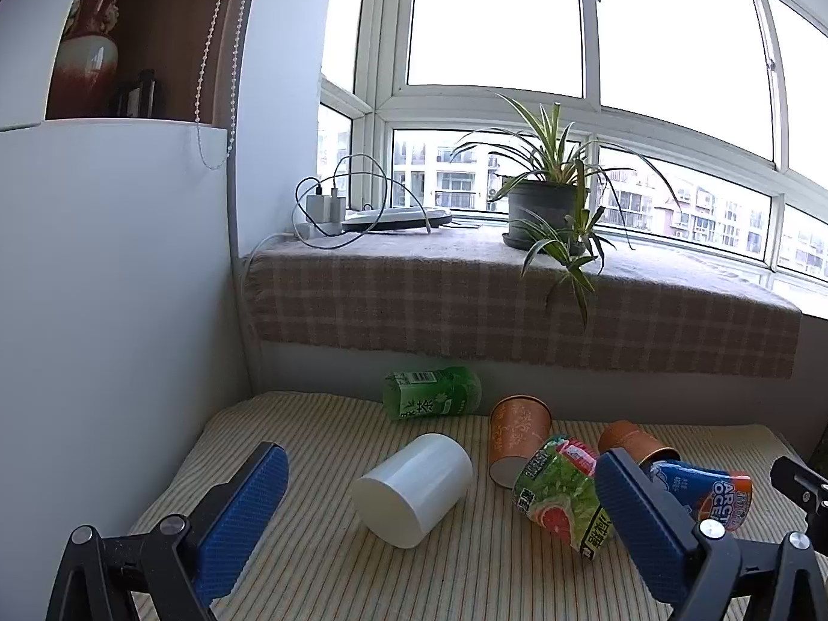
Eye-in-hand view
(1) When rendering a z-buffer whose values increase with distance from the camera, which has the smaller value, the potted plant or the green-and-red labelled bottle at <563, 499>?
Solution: The green-and-red labelled bottle
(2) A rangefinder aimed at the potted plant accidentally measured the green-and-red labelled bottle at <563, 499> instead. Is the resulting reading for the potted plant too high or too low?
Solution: Too low
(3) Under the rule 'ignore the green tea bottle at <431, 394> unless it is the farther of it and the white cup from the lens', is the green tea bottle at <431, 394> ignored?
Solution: No
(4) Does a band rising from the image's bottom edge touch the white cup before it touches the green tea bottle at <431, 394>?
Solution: Yes
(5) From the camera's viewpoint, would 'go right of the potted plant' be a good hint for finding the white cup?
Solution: No
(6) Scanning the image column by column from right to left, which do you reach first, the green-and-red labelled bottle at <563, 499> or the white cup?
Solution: The green-and-red labelled bottle
